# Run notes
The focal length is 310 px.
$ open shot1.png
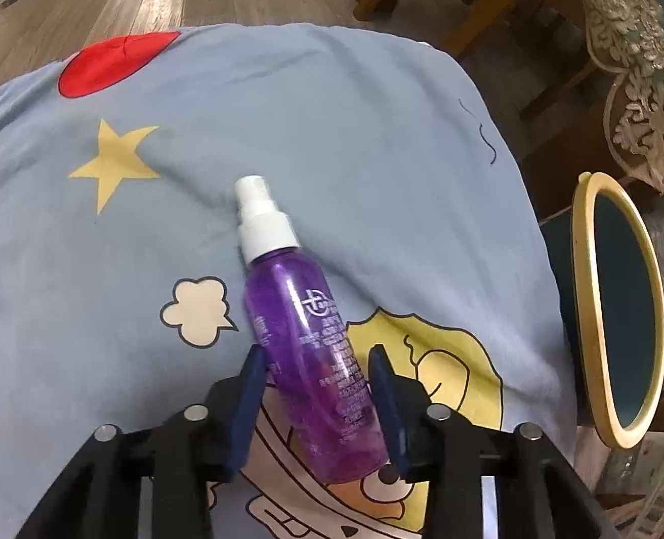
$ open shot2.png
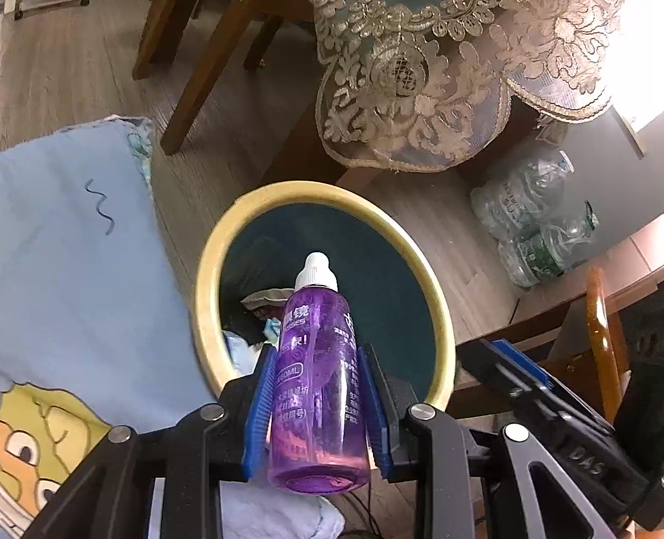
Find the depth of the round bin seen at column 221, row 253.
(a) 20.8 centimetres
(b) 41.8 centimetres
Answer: a
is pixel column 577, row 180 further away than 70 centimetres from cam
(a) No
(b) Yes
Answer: b
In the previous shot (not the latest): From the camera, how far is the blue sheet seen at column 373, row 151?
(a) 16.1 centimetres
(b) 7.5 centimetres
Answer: a
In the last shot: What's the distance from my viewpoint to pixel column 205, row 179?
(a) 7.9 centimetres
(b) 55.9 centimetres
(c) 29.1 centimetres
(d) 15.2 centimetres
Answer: b
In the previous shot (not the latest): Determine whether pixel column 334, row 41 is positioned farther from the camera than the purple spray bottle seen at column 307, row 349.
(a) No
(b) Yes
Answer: b
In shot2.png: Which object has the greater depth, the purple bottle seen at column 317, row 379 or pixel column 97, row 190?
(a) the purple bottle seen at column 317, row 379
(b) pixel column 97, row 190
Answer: b
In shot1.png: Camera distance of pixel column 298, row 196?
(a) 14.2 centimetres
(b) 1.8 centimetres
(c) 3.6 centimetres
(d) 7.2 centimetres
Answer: a
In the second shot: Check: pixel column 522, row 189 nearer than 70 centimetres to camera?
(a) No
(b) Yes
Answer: a
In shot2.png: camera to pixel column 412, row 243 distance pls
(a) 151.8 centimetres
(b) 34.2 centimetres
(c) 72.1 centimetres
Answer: b
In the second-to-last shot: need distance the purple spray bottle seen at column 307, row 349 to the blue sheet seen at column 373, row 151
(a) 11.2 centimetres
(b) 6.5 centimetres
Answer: a
